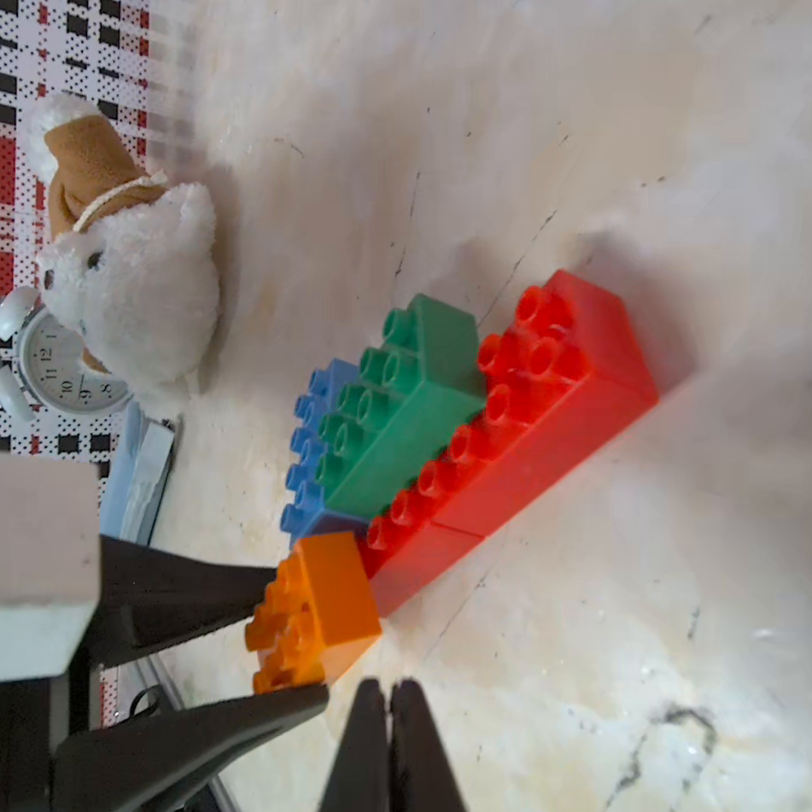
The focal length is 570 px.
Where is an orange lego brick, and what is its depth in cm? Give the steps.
Position in the image: (312, 630)
Opposite edges: (296, 543), (321, 681)
Size in pixels = sqrt((321 - 296)^2 + (681 - 543)^2) = 140 px
True size ≈ 4.3 cm
Distance from the camera = focal length * true size / size in pixels = 570 * 4.3 / 140 = 17.5 cm
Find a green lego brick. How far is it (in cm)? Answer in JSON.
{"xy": [414, 395], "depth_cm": 14.5}
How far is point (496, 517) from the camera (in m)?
0.163
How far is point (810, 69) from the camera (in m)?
0.110
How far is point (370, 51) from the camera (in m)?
0.243
